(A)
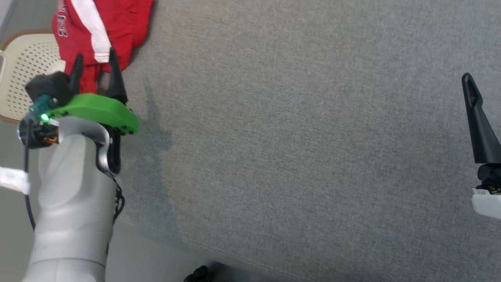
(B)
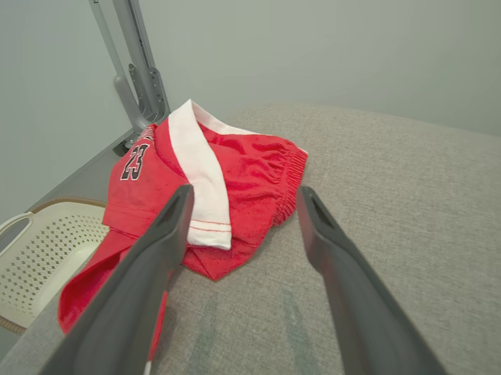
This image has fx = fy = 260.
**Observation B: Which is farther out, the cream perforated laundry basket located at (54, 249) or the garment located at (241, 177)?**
The cream perforated laundry basket.

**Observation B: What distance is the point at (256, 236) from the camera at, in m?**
Roughly 0.180 m.

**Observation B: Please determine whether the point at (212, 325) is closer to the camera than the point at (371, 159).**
Yes.

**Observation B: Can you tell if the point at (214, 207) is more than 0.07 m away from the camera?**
Yes.

